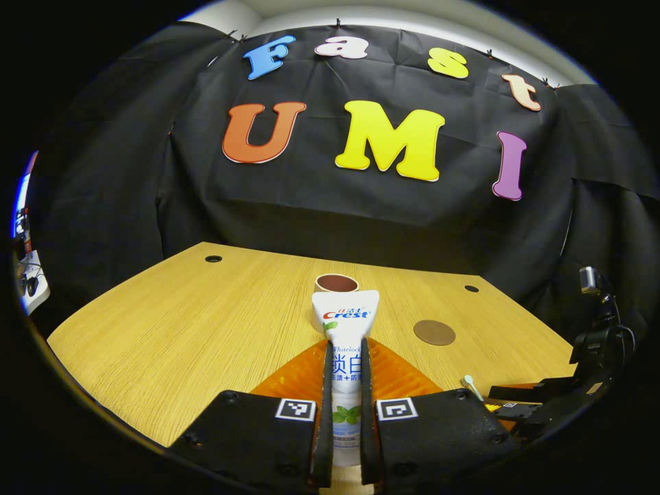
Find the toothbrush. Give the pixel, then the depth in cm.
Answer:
(469, 383), 21.1 cm

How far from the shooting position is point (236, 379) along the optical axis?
0.216 meters

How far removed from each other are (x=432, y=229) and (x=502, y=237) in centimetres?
29.9

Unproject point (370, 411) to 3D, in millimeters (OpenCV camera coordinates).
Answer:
(14, 72, 62)

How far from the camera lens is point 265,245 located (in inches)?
29.93

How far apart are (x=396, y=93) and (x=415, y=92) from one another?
7.2 cm

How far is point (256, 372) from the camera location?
0.236 metres

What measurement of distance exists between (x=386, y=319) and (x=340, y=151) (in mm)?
571

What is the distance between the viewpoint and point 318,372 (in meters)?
0.097

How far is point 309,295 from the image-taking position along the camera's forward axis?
1.519 ft

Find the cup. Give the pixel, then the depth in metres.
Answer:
[336,282], 0.355 metres

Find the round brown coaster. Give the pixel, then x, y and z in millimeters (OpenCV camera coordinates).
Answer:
[434,333], at (195, 185, 352)

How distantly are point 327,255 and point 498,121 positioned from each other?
888 mm

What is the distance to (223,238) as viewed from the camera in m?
0.764

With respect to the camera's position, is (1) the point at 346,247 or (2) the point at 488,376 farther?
(1) the point at 346,247

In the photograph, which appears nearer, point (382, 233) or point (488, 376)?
point (488, 376)

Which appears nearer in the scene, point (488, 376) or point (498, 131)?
point (488, 376)

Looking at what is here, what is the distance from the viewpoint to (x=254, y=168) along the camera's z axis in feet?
2.225

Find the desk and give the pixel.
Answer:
(187, 331)

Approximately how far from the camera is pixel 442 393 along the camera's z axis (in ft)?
0.203

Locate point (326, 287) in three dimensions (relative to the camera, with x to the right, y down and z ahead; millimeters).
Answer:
(-7, 72, 349)
